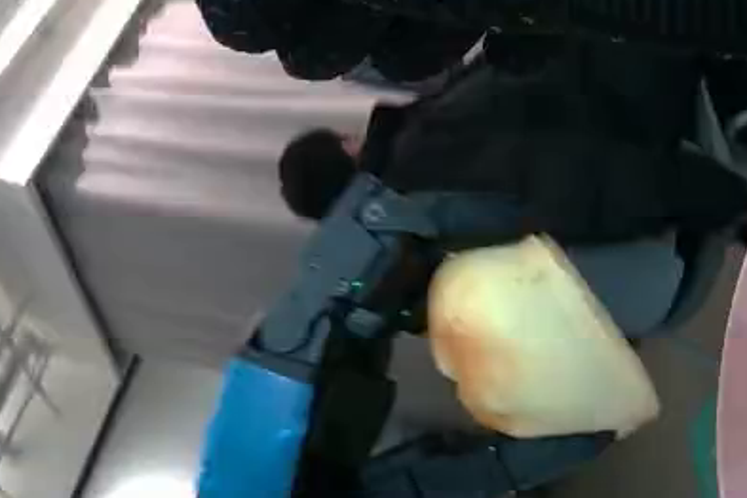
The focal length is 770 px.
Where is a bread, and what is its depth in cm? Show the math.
Location: (538, 360)
Opposite edges: (463, 253), (584, 431)
Size in the image = sqrt((584 - 463)^2 + (431 - 253)^2) = 215 px
Actual size ≈ 5.1 cm
Depth = focal length * actual size / size in the image = 770 * 5.1 / 215 = 18.3 cm
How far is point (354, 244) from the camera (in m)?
0.21
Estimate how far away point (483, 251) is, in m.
0.19
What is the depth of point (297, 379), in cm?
19.2
